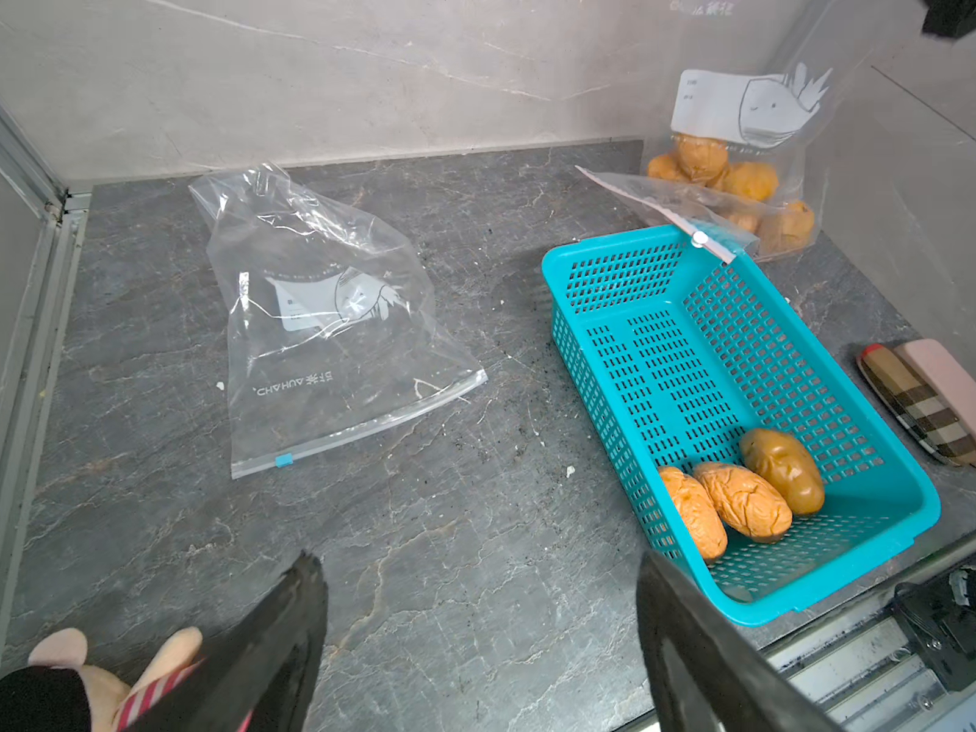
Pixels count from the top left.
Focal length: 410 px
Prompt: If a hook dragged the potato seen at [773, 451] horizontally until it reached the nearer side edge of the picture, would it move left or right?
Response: right

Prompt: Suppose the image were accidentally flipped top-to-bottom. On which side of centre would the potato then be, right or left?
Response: right

